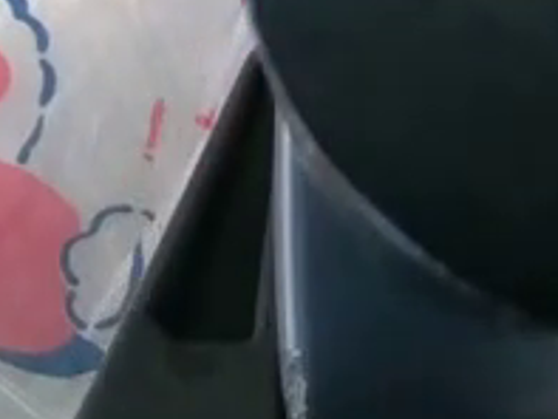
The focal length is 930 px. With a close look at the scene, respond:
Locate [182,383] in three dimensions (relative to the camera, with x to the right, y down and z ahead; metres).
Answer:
(-0.008, 0.014, 0.080)

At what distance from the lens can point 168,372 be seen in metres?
0.082

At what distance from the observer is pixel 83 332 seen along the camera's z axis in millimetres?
197

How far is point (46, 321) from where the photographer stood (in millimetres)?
198

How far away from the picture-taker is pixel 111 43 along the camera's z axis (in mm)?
207

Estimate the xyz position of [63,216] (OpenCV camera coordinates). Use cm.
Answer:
(-4.4, 0.1, 20.2)

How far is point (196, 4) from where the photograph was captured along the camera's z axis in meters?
0.206

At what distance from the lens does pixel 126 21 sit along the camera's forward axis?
8.12 inches

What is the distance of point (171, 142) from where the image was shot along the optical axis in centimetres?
20.3

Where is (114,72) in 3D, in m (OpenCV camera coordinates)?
(-0.035, -0.031, 0.206)

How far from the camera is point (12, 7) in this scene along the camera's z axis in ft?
0.673

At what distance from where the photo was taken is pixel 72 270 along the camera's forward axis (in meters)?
0.199
